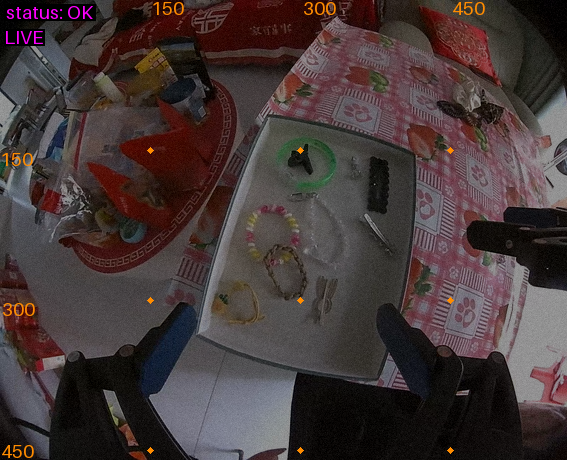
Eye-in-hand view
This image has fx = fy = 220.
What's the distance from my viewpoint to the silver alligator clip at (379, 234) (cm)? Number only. 25.3
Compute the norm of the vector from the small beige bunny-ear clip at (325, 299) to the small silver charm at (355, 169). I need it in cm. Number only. 17.4
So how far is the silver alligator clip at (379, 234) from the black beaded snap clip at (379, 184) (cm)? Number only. 6.9
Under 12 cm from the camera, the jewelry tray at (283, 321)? No
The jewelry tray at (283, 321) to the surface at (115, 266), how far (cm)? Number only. 54.3
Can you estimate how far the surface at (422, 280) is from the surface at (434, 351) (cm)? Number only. 22.0
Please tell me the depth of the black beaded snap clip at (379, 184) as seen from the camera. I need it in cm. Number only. 26.6
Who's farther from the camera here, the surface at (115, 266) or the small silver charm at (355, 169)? surface at (115, 266)
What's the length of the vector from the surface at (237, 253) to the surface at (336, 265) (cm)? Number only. 11.8
